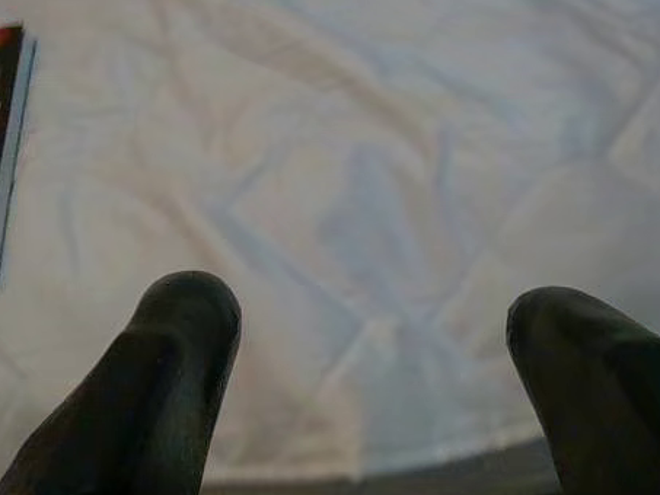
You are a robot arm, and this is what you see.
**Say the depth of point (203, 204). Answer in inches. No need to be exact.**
12 in

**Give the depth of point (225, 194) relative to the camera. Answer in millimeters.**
311 mm

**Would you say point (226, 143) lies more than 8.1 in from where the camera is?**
yes

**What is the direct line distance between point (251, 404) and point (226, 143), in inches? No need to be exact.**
6 in

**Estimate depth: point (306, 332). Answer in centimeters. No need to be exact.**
27 cm

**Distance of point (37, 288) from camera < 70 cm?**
yes

